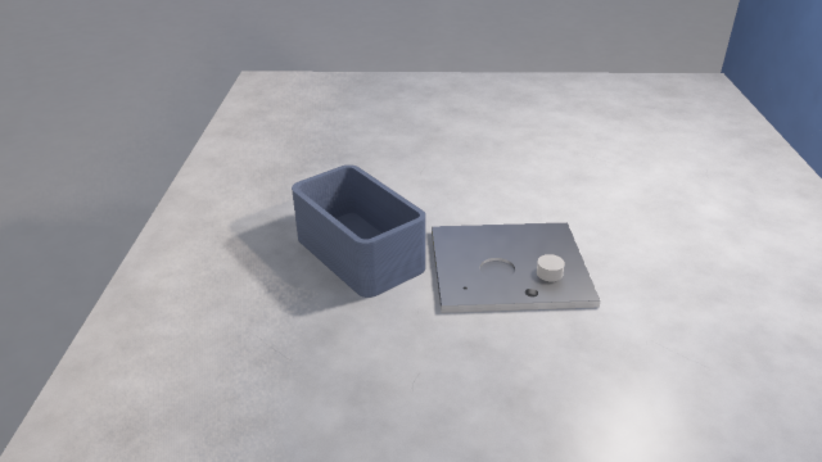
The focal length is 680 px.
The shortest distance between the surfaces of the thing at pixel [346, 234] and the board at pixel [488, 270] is 0.4 inches.
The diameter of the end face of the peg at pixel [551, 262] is 1.1 inches.
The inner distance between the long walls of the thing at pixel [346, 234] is 3.0 inches.
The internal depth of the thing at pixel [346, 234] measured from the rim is 2.6 inches.
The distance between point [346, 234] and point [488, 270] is 6.6 inches.
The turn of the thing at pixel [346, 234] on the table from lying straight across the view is 52 deg.
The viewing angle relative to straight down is 56 deg.
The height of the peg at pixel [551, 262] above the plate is 0.6 inches.
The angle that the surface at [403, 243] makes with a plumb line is 0 deg.
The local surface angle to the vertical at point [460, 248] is 90 deg.
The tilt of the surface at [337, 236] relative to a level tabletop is 89 deg.
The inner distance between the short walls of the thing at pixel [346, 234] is 5.5 inches.
